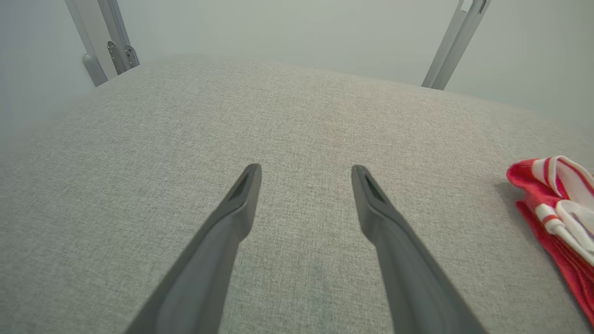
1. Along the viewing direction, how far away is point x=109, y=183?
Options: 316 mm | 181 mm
181 mm
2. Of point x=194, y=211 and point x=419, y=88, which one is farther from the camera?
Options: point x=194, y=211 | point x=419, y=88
point x=419, y=88
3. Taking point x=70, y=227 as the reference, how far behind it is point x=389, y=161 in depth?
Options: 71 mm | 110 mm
71 mm
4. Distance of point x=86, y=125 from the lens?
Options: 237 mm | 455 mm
237 mm
